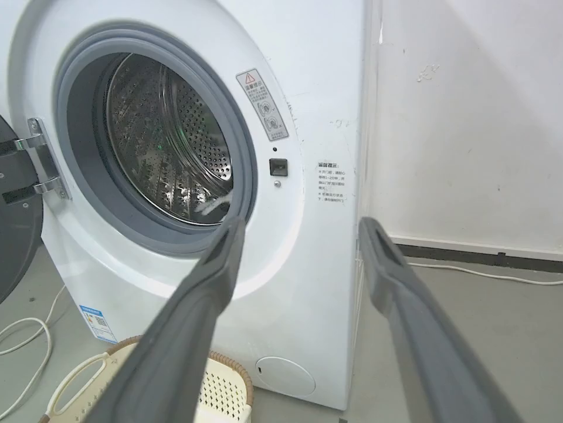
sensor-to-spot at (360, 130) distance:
31.0cm.
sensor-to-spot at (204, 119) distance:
48.1cm.
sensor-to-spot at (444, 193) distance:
78.6cm.
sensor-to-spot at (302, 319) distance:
44.8cm.
